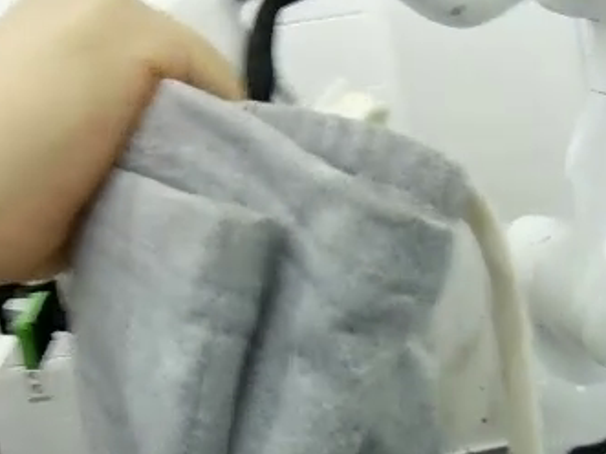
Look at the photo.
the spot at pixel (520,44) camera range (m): 1.74
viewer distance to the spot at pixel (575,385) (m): 0.64
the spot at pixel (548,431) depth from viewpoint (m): 0.66
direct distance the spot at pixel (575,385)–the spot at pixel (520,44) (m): 1.32
